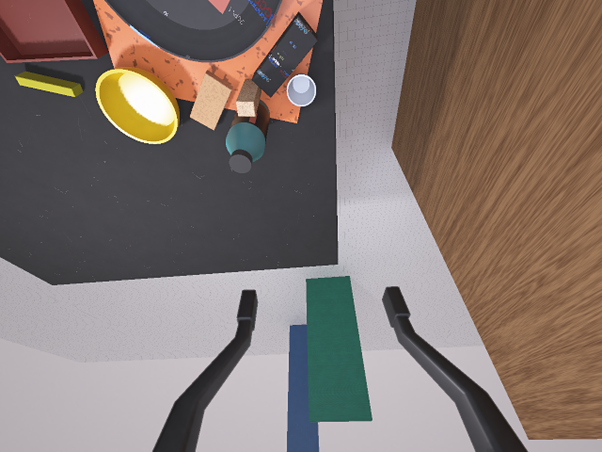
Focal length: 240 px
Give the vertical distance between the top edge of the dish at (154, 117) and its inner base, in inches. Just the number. 1.4
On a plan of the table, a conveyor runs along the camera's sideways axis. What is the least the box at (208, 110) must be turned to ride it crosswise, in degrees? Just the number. 35
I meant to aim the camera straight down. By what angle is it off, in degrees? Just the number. 48
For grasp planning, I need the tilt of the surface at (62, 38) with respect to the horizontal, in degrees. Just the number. 0
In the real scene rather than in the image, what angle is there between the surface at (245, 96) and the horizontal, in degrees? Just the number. 90
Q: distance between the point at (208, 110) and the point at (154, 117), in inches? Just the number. 4.1
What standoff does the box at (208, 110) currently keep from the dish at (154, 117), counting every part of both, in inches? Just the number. 0.6
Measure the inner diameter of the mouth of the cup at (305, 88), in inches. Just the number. 1.6
